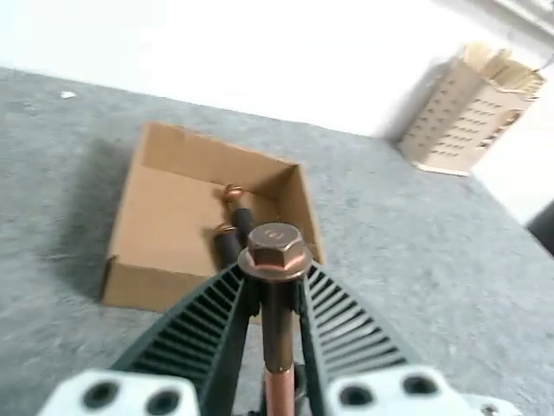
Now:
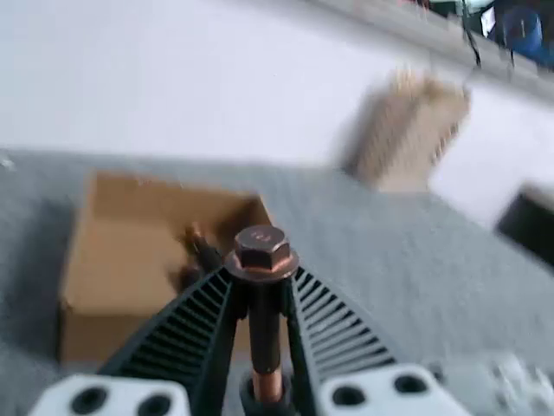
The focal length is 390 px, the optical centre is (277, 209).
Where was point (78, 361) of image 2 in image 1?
[118, 303]
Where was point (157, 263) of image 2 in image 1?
[196, 219]
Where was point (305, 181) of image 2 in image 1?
[348, 149]
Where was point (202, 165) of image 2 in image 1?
[248, 118]
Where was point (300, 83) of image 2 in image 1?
[363, 46]
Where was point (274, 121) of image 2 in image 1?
[328, 83]
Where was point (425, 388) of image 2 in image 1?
on the gripper
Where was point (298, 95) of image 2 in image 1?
[358, 59]
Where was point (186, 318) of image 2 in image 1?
on the gripper
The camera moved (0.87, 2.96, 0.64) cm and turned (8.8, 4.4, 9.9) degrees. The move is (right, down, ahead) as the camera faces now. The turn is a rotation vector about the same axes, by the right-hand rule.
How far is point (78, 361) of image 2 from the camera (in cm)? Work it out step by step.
Same point in image 1: (118, 303)
Lens distortion: small
Without the rotation = (118, 303) rotated by (-8.8, -4.4, -9.9) degrees = (97, 406)
Disparity in y = 406 - 361 = 45 px
Pixels from centre = 406 - 209 = 197 px
Depth = (focal length * move down - pixels from centre * move ahead) / disparity = (390 * 2.96 - 197 * 0.64) / 45 = (1154.4 - 126.08) / 45 = 1028.32 / 45 = 22.9 cm
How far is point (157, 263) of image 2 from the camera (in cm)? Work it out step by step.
Same point in image 1: (196, 219)
Lens distortion: small
Without the rotation = (196, 219) rotated by (-8.8, -4.4, -9.9) degrees = (171, 297)
Disparity in y = 297 - 263 = 34 px
Pixels from centre = 297 - 209 = 88 px
Depth = (focal length * move down - pixels from centre * move ahead) / disparity = (390 * 2.96 - 88 * 0.64) / 34 = (1154.4 - 56.32) / 34 = 1098.08 / 34 = 32.3 cm
